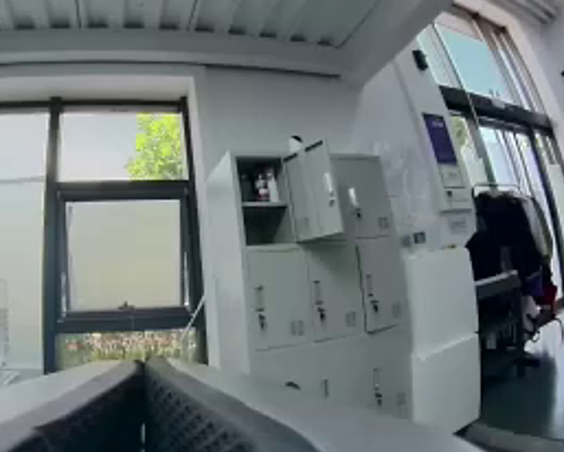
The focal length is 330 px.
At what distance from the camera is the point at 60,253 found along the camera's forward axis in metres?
1.80

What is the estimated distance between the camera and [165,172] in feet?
7.46

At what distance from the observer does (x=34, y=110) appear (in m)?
1.83

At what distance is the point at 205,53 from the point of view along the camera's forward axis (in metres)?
2.14

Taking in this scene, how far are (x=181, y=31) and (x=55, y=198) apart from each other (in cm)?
149.2

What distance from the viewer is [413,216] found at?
2.80 metres

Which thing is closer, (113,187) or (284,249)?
(284,249)

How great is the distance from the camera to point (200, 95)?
2167mm

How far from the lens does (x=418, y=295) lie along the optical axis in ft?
6.51

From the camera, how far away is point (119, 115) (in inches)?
85.68

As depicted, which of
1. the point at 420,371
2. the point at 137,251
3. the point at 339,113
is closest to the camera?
the point at 420,371

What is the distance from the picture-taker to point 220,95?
2275 millimetres

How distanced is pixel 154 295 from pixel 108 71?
158.4cm

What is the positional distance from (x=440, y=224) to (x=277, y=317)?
1994 millimetres

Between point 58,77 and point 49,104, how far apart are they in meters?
0.28

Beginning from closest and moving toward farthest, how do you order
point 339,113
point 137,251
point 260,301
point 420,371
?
point 260,301 < point 420,371 < point 137,251 < point 339,113

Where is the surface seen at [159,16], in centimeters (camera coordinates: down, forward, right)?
(-141.9, 189.1, -72.2)

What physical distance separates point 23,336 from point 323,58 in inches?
120.57

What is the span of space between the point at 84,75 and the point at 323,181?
5.422 feet

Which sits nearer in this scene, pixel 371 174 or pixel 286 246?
pixel 286 246

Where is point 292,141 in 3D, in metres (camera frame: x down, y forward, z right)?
(-0.457, 1.869, 0.072)

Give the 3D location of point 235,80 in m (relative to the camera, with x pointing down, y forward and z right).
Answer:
(-1.080, 2.374, -0.289)

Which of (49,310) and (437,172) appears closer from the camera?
(49,310)
